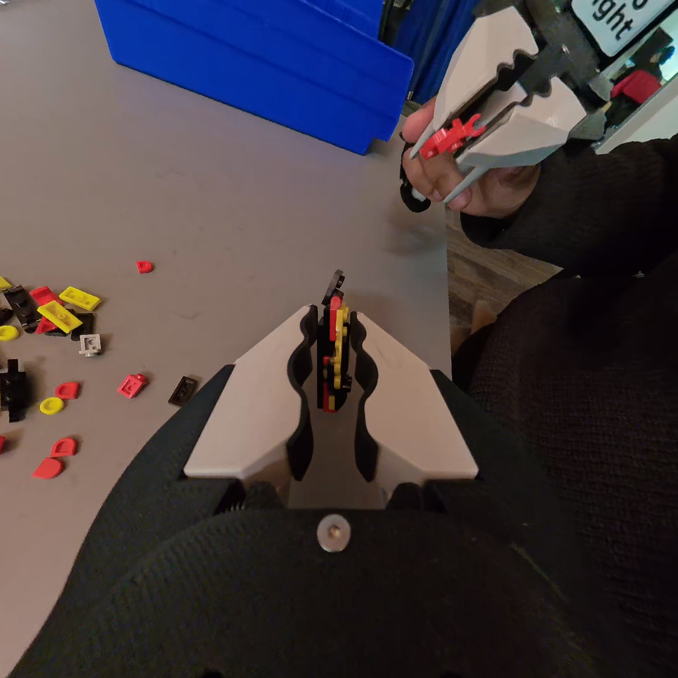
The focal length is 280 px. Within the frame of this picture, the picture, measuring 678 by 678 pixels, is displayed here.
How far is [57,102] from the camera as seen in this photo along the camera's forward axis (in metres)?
0.224

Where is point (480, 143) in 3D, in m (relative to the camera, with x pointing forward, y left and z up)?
(0.104, -0.052, 0.072)

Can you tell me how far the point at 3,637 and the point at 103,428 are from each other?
73mm

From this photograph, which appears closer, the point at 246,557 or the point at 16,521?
the point at 246,557

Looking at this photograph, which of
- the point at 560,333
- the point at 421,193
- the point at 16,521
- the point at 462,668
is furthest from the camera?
the point at 560,333

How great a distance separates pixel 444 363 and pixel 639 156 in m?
0.254

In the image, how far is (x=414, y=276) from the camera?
28.4 cm

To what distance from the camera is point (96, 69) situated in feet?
0.845

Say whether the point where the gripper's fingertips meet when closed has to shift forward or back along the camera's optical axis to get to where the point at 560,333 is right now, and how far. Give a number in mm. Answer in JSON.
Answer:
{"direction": "forward", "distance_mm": 100}

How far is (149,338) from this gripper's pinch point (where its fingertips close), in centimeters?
11.3

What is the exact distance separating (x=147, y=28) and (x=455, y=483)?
405 mm

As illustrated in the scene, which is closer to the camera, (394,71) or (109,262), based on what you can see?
(109,262)

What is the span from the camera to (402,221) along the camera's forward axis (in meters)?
0.323

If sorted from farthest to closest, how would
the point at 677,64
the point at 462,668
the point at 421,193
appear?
the point at 677,64 → the point at 421,193 → the point at 462,668

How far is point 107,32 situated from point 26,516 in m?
0.375

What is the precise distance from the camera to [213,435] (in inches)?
2.81

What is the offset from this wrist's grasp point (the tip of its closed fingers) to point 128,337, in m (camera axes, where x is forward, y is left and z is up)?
(0.010, 0.120, -0.014)

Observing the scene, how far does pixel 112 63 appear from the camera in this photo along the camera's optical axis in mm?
269

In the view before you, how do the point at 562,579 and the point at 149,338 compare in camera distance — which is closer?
the point at 562,579

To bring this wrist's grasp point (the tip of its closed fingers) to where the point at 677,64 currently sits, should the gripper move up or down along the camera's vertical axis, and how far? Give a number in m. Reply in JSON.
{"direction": "up", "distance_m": 2.647}

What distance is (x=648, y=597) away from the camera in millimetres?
133

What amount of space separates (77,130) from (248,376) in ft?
0.899

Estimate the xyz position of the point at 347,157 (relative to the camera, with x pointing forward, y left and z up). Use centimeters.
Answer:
(34.5, -1.0, 22.0)

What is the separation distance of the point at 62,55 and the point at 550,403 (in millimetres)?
494

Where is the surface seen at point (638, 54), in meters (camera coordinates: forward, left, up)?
(2.759, -2.909, 2.759)

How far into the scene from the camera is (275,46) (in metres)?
0.261

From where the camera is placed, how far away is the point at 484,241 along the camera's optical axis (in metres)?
0.304
